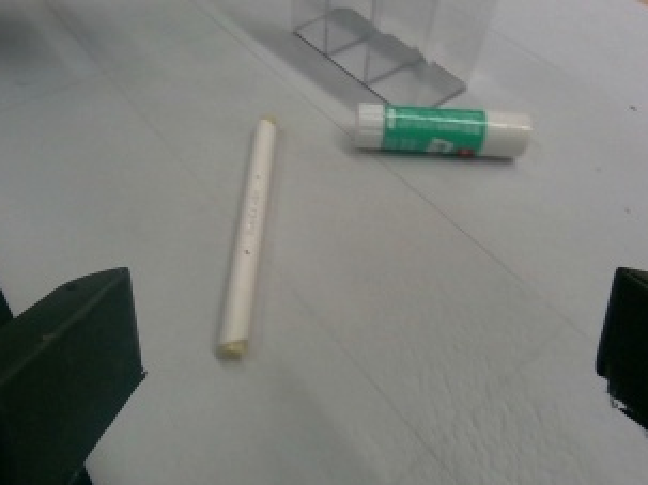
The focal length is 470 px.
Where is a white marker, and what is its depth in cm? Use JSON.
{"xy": [247, 244], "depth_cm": 22.1}
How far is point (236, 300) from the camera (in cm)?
20.5
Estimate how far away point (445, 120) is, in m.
0.256
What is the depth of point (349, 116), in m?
0.292
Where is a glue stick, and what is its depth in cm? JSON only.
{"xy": [463, 133], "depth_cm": 25.6}
